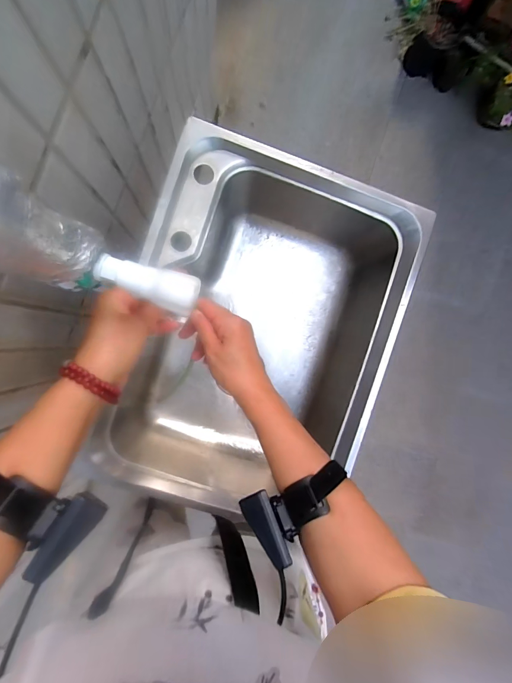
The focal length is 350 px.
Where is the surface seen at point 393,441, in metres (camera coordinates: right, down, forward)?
(0.551, 0.400, 1.391)

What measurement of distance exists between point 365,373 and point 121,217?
569 millimetres

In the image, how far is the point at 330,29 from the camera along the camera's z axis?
126.1 cm

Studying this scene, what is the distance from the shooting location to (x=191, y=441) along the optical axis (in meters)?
0.728

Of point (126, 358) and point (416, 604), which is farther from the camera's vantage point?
point (416, 604)

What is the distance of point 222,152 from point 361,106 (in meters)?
1.096

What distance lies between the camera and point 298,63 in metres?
1.285

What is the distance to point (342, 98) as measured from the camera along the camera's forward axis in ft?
4.308

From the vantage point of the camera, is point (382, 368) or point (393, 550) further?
point (382, 368)

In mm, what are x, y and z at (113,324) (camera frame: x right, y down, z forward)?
(-134, -16, 326)

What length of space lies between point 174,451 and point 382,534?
46.2 centimetres

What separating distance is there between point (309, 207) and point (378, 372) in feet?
1.224

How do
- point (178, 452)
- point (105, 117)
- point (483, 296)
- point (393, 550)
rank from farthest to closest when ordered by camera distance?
point (483, 296), point (178, 452), point (105, 117), point (393, 550)

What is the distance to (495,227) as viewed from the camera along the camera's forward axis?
4.427ft

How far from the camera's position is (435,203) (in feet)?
4.538

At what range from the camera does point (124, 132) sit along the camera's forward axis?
61.0 cm

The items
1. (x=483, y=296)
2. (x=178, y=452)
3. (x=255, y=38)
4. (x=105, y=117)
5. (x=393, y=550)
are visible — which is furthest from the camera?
(x=483, y=296)

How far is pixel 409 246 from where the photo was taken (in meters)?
0.572

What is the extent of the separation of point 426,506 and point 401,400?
0.404 meters

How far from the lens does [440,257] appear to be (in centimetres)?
139.9

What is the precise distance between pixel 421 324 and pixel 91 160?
3.957 ft

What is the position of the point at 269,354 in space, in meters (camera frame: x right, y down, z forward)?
(0.031, 0.028, 0.769)

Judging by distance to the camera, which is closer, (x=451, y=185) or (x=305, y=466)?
(x=305, y=466)
